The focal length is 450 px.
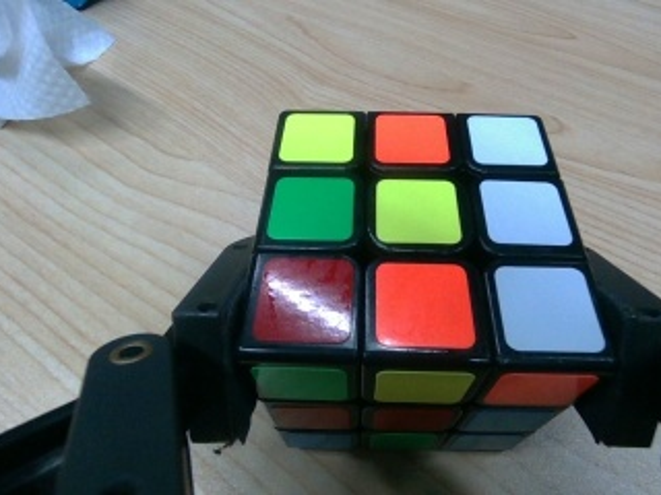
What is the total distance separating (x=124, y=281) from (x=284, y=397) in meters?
0.087

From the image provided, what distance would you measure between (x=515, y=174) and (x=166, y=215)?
0.378 ft

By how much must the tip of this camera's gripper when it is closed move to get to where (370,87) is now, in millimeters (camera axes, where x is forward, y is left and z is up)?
(75, -1, 73)

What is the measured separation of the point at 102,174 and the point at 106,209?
18 millimetres

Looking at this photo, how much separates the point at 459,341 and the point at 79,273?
0.410 feet

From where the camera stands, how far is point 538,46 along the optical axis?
19.7 centimetres

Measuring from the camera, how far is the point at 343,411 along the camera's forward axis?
3.05 inches

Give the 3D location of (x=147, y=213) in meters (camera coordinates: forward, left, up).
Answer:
(0.156, 0.062, 0.012)

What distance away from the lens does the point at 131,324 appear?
0.133 m

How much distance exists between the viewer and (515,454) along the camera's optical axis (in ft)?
0.347

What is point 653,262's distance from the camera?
13.2cm

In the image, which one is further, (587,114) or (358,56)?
(358,56)

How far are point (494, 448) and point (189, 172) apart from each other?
5.21 inches

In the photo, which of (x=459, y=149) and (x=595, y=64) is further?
(x=595, y=64)

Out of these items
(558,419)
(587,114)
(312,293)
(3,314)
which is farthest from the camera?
(587,114)

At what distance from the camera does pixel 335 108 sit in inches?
7.12

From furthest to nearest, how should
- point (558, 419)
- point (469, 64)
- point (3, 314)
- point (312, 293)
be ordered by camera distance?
1. point (469, 64)
2. point (3, 314)
3. point (558, 419)
4. point (312, 293)

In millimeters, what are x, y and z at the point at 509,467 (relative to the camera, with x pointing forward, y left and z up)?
(104, -43, -53)

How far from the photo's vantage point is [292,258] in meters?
0.076

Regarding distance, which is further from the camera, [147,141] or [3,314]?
[147,141]

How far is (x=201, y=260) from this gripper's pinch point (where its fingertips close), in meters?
0.065

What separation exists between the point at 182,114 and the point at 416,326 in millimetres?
152

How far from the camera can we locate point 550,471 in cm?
10.3

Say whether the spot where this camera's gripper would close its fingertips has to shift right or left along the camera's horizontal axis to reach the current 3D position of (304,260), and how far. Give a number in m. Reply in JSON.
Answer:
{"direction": "left", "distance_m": 0.020}

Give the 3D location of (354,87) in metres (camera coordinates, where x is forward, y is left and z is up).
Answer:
(0.187, -0.010, 0.067)

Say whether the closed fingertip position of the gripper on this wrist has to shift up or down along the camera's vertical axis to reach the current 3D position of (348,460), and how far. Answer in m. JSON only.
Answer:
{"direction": "down", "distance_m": 0.045}

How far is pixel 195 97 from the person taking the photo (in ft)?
0.622
